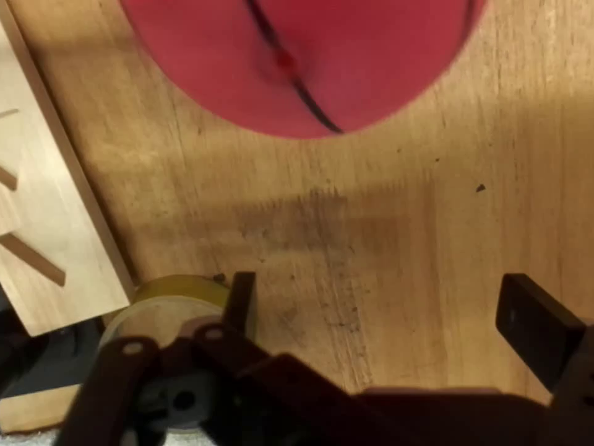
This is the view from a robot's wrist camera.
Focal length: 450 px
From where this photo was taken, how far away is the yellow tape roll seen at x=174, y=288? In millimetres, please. 224
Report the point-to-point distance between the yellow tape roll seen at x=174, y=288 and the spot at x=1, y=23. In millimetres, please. 135
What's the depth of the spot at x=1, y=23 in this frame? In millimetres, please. 185
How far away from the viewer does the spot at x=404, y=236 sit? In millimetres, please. 237
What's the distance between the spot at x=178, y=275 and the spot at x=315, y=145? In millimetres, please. 98
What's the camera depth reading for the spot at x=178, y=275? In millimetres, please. 238
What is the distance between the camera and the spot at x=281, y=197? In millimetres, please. 228
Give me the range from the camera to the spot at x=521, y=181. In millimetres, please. 231
